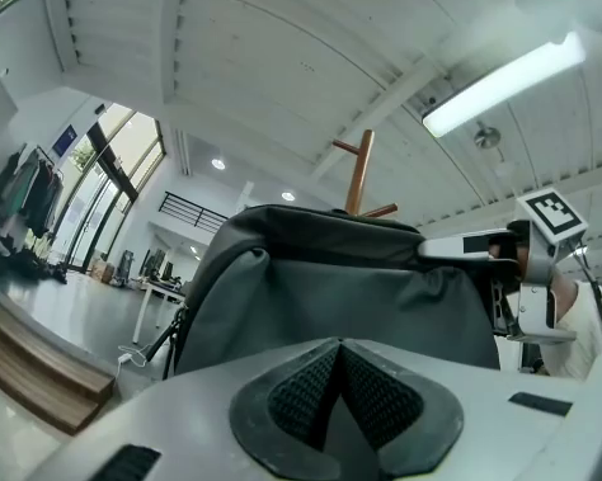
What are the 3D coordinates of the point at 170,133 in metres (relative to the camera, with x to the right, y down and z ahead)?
(-3.417, -2.719, 4.252)

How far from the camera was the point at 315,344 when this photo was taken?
0.315 feet

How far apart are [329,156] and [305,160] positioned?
476 mm

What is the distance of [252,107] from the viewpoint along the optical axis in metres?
1.687

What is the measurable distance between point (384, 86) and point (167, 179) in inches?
250.47

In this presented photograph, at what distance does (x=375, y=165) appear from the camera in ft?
6.342

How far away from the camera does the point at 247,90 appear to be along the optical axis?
4.984ft

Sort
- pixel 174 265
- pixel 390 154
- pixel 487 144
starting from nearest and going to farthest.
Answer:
pixel 487 144
pixel 390 154
pixel 174 265

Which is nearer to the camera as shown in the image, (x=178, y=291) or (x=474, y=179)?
(x=474, y=179)

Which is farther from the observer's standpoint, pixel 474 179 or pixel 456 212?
pixel 456 212

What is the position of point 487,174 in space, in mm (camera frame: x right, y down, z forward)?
(1869, -720, 1360)

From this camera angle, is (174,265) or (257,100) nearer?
(257,100)

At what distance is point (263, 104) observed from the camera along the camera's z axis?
1.638 meters

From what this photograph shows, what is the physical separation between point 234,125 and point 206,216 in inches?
178.18

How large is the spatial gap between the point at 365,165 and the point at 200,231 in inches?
245.96

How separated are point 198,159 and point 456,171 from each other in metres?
6.038

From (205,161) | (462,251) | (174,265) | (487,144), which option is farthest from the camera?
(174,265)

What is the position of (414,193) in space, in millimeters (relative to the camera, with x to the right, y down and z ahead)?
(1394, -606, 2086)

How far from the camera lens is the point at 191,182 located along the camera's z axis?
18.821ft

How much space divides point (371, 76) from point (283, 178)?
1405mm

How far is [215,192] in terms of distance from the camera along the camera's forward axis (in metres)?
5.936

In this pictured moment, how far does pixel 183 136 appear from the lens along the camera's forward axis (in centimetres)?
435.6

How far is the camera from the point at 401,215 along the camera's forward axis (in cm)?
256.6
